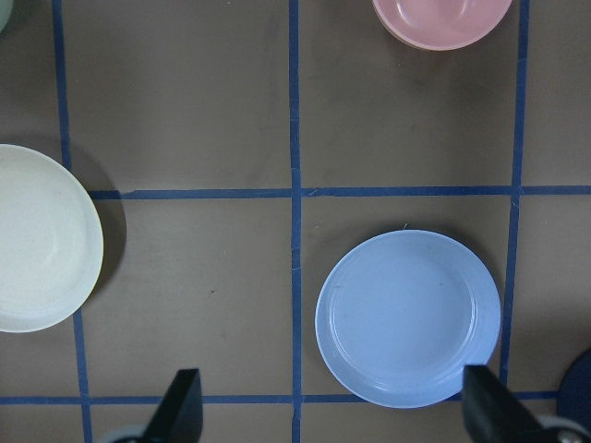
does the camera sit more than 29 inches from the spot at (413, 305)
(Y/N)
N

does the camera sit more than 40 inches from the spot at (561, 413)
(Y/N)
N

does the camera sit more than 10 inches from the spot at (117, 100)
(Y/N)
Y

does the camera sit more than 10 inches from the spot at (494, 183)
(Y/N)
Y

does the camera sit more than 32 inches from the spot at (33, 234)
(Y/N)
N

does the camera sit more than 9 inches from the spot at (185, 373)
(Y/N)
N

